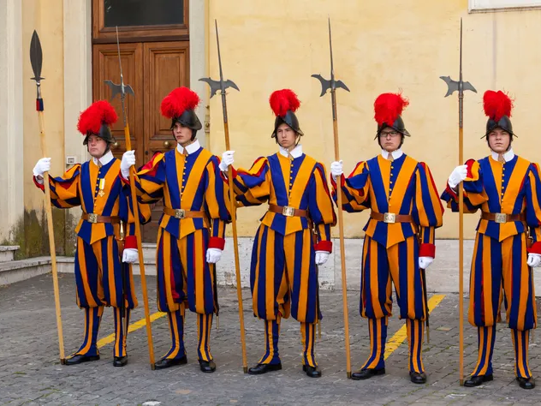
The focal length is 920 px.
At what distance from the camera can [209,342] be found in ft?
23.9

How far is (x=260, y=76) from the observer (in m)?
10.3

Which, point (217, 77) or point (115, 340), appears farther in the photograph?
point (217, 77)

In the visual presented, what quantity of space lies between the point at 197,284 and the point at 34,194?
5.27 m

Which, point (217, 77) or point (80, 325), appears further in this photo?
point (217, 77)

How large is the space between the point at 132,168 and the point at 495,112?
2645 mm

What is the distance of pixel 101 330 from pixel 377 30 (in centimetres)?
441

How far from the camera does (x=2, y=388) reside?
6.23 meters

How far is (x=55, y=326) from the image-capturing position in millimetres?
8332

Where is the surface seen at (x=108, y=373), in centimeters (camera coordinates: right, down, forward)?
(-117, 123, 665)

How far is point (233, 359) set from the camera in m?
7.09

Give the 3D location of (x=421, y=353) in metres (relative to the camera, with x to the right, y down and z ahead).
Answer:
(1.13, 1.13, 6.90)

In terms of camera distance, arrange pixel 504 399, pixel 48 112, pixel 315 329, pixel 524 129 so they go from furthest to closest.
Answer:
pixel 48 112, pixel 524 129, pixel 315 329, pixel 504 399

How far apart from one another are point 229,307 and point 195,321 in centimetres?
80

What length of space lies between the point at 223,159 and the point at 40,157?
18.3 feet

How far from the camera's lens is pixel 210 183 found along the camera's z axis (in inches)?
265

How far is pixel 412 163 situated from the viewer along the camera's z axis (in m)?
6.49

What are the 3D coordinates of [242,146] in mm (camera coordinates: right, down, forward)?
(-312, -629, 10321)

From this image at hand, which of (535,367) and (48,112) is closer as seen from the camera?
(535,367)

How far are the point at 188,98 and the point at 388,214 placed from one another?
5.57 feet

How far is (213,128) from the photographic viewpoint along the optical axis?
34.2ft

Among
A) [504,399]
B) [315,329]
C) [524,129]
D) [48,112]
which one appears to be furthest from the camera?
[48,112]

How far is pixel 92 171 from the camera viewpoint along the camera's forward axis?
6975 mm
